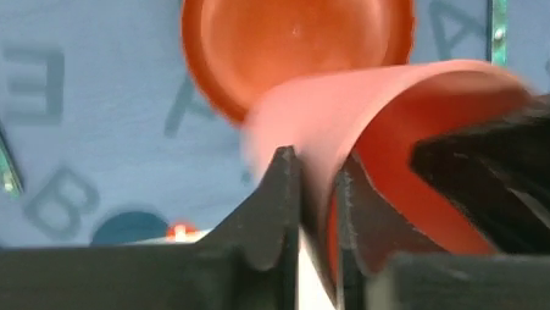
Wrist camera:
**Question:** Along the viewing direction, how far away is the plate at (294, 10)? Reply in plain English.
**Answer:** Depth: 366 mm.

**Question:** If you want to line up with the plate at (294, 10), is it a left or a right move? Reply in plain English.
**Answer:** Going by the photo, left.

